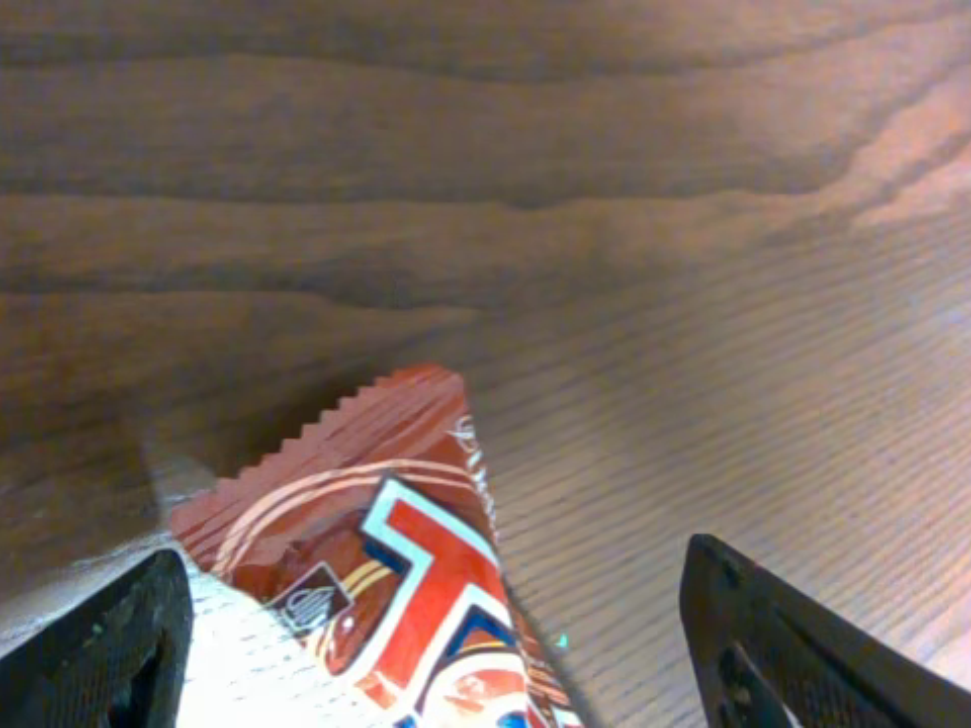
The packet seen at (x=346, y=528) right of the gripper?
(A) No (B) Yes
(A) No
